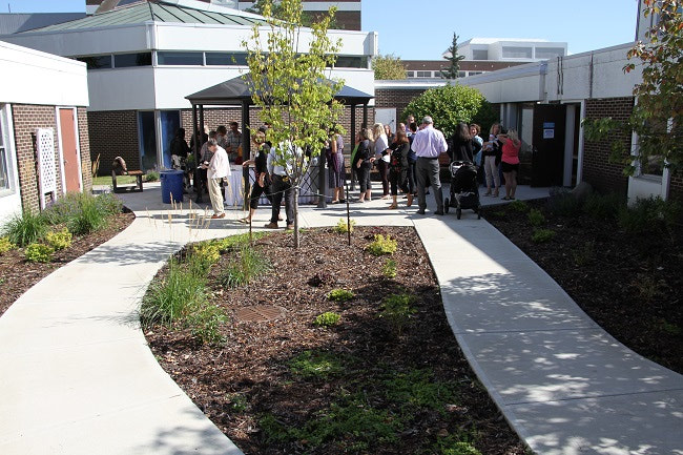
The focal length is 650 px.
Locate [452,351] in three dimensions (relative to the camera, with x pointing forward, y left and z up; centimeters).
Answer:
(604, -103, -116)

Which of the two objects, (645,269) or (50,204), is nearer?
(645,269)

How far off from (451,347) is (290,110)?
462cm

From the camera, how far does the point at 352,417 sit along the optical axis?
474 cm

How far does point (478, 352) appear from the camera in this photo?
5.89m

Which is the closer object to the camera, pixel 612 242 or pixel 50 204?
pixel 612 242

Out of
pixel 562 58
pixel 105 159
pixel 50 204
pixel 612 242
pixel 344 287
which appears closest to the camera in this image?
pixel 344 287

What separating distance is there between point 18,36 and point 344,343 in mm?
24900

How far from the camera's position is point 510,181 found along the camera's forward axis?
46.8 ft

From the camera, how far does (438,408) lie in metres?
4.89

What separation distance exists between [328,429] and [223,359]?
1728mm

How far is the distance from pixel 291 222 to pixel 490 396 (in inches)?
283

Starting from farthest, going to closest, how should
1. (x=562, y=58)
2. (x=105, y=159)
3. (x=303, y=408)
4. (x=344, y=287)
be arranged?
(x=105, y=159) → (x=562, y=58) → (x=344, y=287) → (x=303, y=408)

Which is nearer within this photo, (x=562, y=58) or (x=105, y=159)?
(x=562, y=58)

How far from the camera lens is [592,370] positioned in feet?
18.0

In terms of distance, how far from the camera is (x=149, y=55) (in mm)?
25109

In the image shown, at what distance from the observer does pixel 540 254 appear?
948cm

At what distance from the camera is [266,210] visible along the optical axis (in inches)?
559

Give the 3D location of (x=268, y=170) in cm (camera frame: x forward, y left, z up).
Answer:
(1120, 126, 98)

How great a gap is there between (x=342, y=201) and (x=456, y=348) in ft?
29.7

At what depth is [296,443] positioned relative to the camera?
4469 mm

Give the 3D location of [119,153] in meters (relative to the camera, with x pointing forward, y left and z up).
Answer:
(25.95, 8.92, 2.95)

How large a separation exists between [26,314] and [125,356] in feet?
6.32
